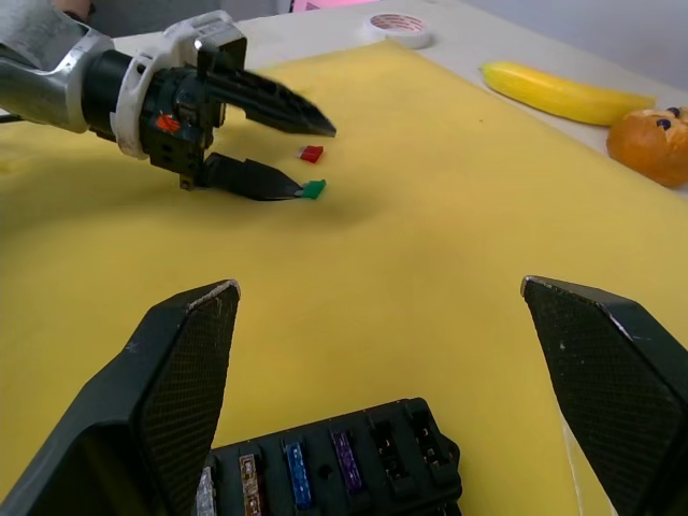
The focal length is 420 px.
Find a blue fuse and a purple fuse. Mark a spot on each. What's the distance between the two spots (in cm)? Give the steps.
Blue fuse: pixel (292, 450), depth ≈ 14.4 cm
Purple fuse: pixel (345, 454), depth ≈ 14.4 cm
Gap in the image plane ≈ 1.8 cm
Depth gap = 14.4 - 14.4 = 0.0 cm
Straight-line distance = sqrt(gap in the image plane^2 + depth gap^2) = sqrt(1.8^2 + 0.0^2) = 1.8 cm
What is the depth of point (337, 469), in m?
0.142
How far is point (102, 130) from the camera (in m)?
0.255
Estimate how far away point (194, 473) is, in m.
0.073
